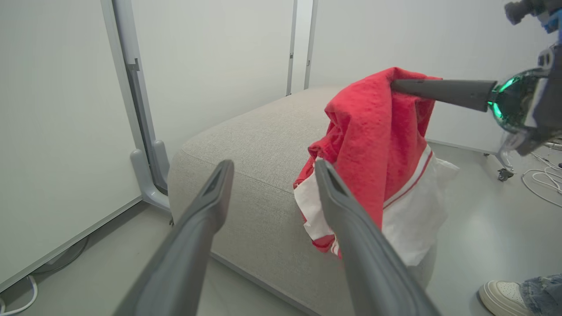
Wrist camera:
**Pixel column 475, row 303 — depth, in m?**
0.515

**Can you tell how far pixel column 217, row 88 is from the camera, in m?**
0.920

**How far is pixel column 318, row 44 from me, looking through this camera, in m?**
1.331

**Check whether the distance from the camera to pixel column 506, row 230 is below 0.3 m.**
Nope.

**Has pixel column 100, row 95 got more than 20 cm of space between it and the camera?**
Yep.

